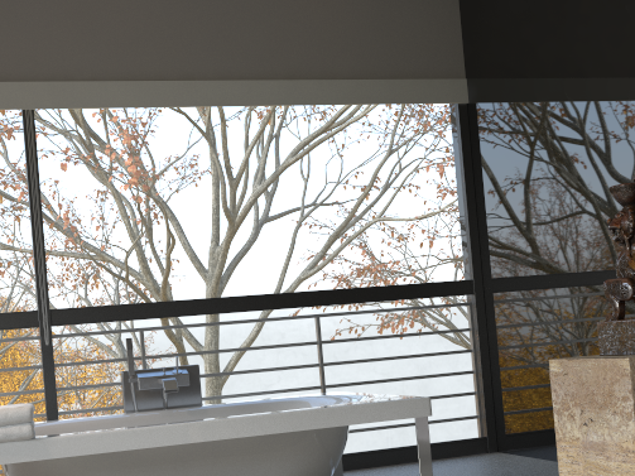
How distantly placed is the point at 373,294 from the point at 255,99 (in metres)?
1.35

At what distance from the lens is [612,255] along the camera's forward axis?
5.46 metres

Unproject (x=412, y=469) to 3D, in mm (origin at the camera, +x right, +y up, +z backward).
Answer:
(546, -1333, -6374)

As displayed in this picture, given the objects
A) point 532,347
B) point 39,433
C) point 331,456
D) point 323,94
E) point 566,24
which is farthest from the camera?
point 323,94

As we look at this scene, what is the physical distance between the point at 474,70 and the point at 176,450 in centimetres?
336

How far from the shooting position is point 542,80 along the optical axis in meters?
6.08

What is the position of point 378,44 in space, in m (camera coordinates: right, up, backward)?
(0.37, 1.17, -6.89)

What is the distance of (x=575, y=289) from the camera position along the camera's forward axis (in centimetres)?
583

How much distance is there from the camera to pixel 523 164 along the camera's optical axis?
6.34m

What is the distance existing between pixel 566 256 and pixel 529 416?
1.06 meters

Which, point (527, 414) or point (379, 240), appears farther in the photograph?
point (379, 240)

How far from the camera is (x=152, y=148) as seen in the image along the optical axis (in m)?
8.39

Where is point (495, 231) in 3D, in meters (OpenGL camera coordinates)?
(1.07, 0.04, -6.72)

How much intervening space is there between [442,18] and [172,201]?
2.45 meters

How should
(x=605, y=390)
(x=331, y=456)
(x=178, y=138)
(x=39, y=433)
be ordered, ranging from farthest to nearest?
(x=178, y=138)
(x=39, y=433)
(x=331, y=456)
(x=605, y=390)

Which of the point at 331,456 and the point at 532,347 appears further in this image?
the point at 532,347

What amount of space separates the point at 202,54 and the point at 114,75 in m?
0.52

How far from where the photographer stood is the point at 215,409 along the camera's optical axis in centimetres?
563

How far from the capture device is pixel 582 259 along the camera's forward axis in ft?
18.8

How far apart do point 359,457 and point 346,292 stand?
990 mm

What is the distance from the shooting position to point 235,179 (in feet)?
60.8

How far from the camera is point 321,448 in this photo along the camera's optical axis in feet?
15.9

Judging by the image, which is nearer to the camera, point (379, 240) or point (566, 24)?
point (566, 24)
